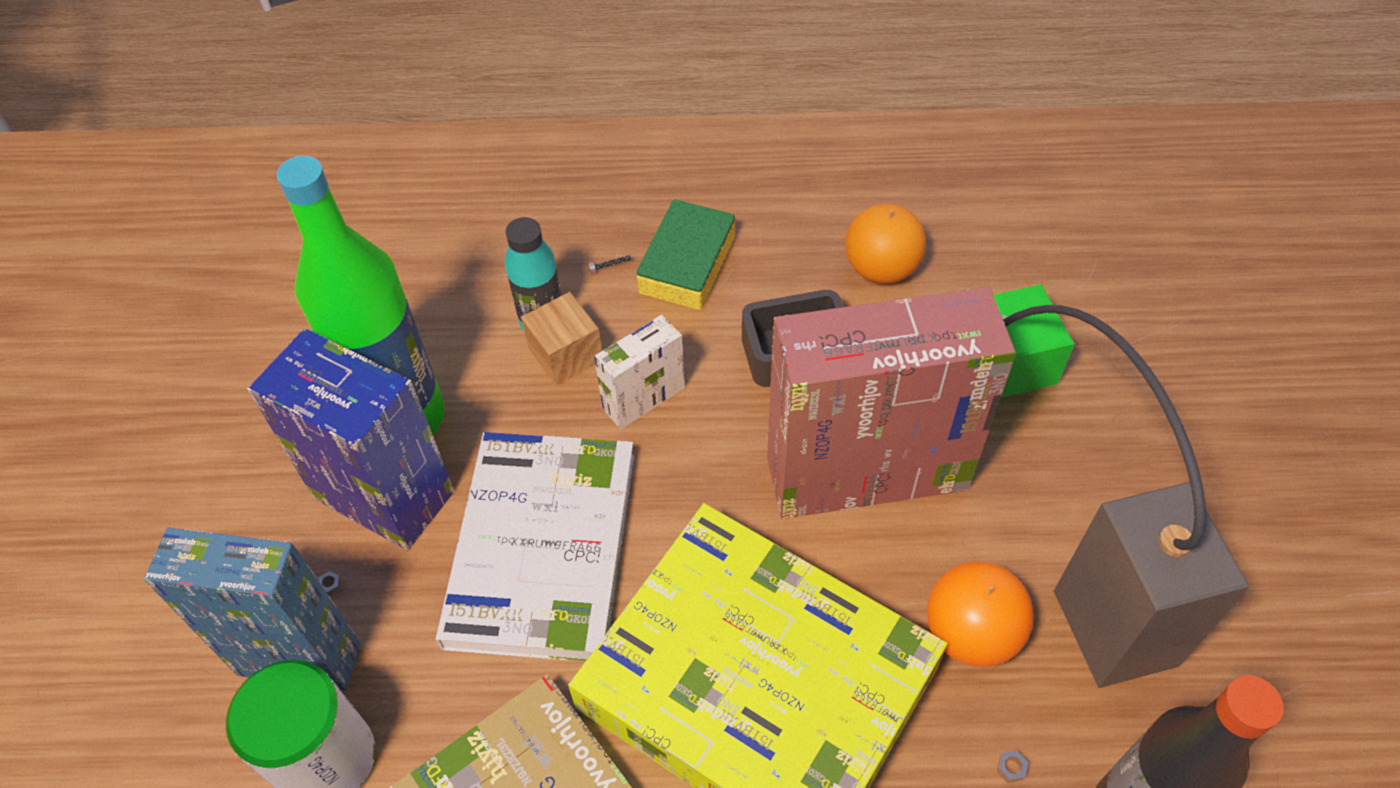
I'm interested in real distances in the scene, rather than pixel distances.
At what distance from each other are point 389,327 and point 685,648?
0.332 m

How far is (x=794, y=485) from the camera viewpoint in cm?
93.0

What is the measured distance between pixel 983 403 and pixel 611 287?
399 mm

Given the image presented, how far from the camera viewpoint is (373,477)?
0.867m

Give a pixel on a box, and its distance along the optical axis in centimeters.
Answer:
(355, 436), 83.1 centimeters

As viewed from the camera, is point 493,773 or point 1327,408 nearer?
point 493,773

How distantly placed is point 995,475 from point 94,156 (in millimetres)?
972

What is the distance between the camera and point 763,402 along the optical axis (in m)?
1.042

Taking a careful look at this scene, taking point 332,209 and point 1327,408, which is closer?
point 332,209

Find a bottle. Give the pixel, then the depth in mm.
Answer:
[530,267], 1009 mm

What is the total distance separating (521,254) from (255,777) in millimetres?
460

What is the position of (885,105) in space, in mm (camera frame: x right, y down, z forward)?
(358, -556, 2259)

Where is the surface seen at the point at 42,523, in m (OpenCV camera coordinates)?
(-0.555, 0.109, 0.988)

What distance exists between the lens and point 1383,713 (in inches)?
34.46

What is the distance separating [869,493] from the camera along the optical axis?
963 mm

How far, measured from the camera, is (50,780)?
867 millimetres

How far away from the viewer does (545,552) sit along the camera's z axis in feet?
3.080

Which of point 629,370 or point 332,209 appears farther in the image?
point 629,370

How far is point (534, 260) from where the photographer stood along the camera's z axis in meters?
1.007
